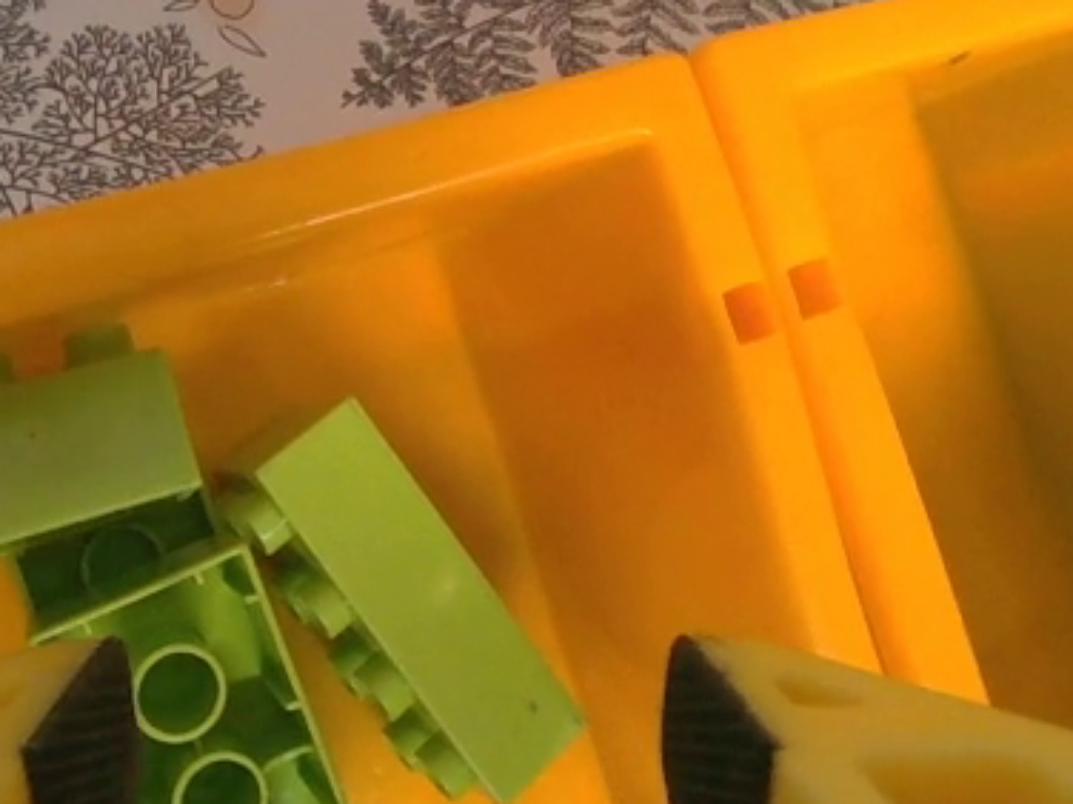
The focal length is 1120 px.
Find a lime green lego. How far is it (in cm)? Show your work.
Location: (378, 574)
Endpoints: (281, 447), (529, 780)
Apparent size = √((529 - 281)² + (780 - 447)²) = 415 px
Actual size ≈ 6.4 cm
Depth = focal length · actual size / apparent size = 1120 · 6.4 / 415 = 17.3 cm
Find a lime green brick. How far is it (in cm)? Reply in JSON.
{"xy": [78, 446], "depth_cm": 14.1}
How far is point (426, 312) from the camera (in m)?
0.206
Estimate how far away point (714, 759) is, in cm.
8.2
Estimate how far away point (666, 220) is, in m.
0.141
